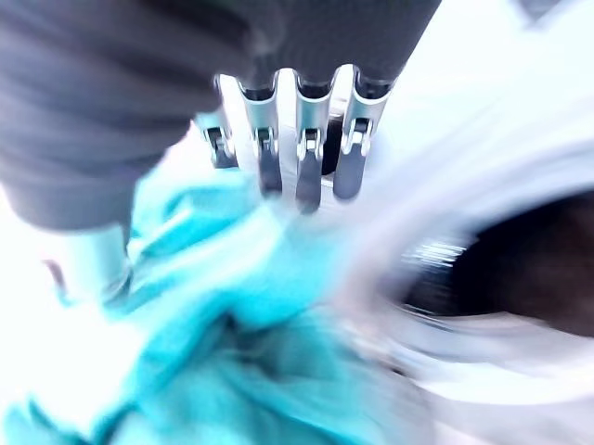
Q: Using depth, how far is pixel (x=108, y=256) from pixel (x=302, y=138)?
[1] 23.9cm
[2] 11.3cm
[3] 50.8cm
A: [2] 11.3cm
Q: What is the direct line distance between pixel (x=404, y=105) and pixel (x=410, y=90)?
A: 1.0cm
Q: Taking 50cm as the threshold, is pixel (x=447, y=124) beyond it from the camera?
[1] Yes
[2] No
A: [2] No
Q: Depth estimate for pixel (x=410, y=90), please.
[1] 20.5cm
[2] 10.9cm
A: [1] 20.5cm
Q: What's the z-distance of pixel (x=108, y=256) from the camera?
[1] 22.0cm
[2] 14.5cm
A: [2] 14.5cm
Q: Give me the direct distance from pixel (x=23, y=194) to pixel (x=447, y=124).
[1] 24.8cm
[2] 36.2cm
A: [1] 24.8cm
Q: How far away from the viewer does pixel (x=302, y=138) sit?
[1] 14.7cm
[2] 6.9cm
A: [1] 14.7cm
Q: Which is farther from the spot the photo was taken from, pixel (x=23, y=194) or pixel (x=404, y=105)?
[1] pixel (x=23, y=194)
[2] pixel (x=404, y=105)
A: [2] pixel (x=404, y=105)
